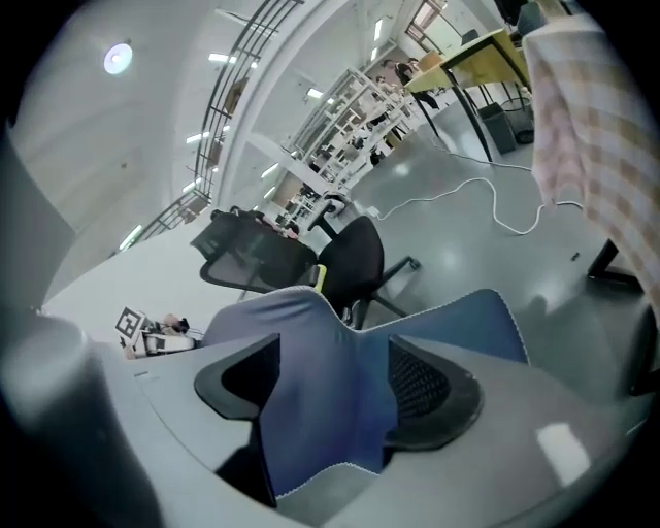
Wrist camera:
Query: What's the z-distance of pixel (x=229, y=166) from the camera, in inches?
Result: Close to 114.0 in.
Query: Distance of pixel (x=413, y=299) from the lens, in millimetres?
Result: Looks like 824 mm.
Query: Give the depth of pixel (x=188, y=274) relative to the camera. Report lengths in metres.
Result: Roughly 1.696 m from the viewpoint.
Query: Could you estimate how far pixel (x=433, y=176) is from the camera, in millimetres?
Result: 1196 mm, roughly.
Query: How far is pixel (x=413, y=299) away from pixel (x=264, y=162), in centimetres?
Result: Around 587.1 cm, point to point.
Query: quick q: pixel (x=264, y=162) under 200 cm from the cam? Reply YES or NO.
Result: NO
